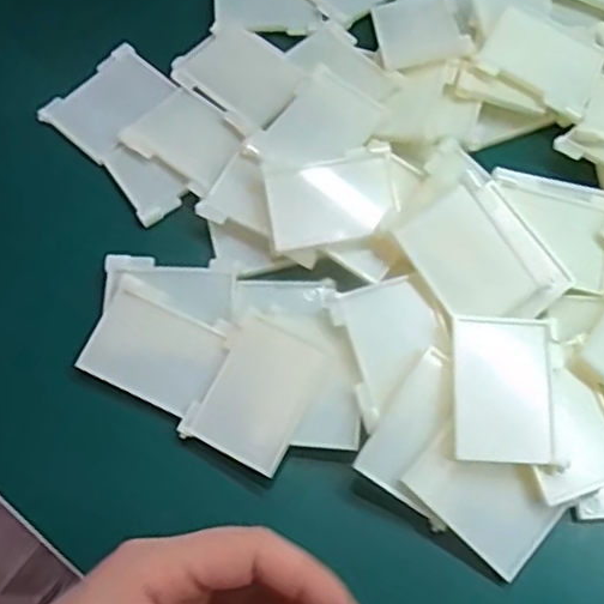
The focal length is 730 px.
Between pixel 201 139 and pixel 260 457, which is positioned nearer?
pixel 260 457

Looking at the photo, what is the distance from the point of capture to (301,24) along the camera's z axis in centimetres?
43.2

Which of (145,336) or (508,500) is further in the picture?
(145,336)

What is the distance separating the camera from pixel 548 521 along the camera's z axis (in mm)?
318

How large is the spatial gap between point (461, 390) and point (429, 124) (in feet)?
0.490

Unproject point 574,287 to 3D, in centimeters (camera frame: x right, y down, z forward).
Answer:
(13.0, -0.7, 34.5)

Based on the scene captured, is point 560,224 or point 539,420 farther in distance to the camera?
point 560,224

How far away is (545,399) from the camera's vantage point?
318mm

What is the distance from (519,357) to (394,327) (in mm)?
57

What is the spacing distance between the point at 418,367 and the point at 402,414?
2.2cm

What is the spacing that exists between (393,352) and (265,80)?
172 millimetres

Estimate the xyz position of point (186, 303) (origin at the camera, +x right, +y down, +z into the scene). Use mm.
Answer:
(-56, 1, 359)

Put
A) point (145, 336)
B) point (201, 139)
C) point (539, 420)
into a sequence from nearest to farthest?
point (539, 420)
point (145, 336)
point (201, 139)

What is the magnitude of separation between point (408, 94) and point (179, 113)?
0.126 meters

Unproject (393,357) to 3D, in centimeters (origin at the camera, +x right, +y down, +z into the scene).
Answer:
(4.1, 2.5, 33.0)

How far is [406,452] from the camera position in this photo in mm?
318

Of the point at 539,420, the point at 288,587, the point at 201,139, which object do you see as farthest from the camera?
the point at 201,139

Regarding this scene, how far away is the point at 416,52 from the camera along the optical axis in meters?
0.405

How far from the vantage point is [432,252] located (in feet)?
1.102

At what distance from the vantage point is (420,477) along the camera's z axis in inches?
12.44

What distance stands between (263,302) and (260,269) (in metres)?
0.023

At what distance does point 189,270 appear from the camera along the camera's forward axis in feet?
1.210

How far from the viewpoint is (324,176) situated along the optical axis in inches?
14.26
